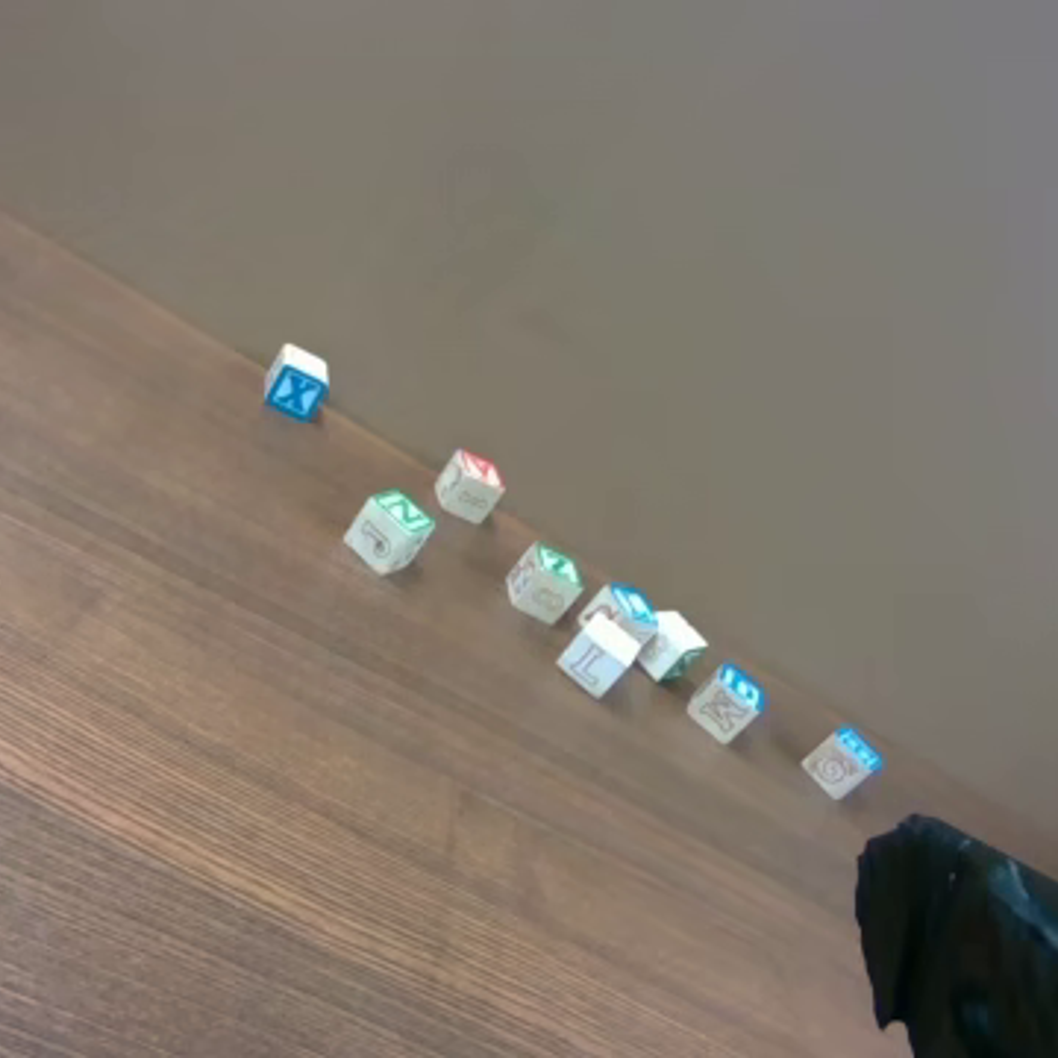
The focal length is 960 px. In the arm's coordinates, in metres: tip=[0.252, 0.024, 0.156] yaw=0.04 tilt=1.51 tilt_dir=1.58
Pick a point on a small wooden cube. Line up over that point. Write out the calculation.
Small wooden cube: at (386, 533)
Where the gripper would land: below the image
Gap right in the image ≈ 0.069 m
Gap up in the image ≈ 0.356 m
Image right, in the arm's axes = (cos(yaw), sin(yaw)) = (cos(0.04), sin(0.04)) = (0.999, 0.040)
Image up, in the arm's axes = (-sin(yaw), cos(yaw)) = (-0.040, 0.999)
Move = gap right * image right + gap up * image up = 0.069 * (0.999, 0.040) + 0.356 * (-0.040, 0.999) = (0.055, 0.358) m
Target = tip + move = (0.252, 0.024) + (0.055, 0.358) = (0.307, 0.382) m
Length of the move = sqrt(0.055^2 + 0.358^2) = 0.362 m
Lined up to begin with (within 0.02 m)? 0.362 >= 0.02, so no
